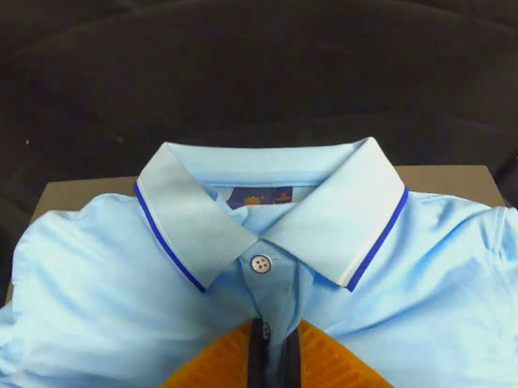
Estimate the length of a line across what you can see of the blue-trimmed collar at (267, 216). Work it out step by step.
Actual size: about 14.1 cm
Edge pixels: (148, 220), (399, 213)
Apparent size = sqrt((399 - 148)^2 + (220 - 213)^2) = 251 px
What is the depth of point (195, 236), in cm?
15.9
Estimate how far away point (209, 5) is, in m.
0.411
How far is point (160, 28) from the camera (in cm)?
43.5
